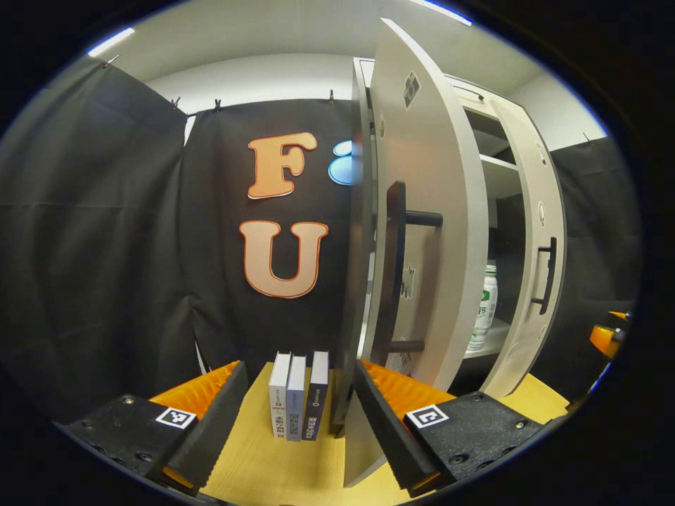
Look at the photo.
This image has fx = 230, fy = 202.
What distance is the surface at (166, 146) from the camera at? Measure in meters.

about 0.567 m

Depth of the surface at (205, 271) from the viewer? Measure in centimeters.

about 71.8 cm

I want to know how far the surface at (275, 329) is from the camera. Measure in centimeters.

about 80.5 cm

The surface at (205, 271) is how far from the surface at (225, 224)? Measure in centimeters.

about 21.3 cm

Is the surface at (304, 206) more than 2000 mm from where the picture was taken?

nope

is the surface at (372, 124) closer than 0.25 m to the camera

nope

